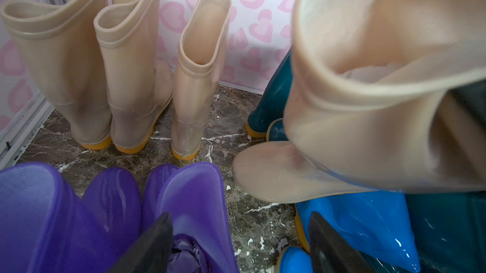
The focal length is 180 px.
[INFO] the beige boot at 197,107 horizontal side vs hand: Left
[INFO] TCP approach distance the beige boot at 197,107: 16 centimetres
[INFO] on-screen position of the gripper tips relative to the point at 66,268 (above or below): Above
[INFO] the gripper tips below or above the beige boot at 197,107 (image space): Below
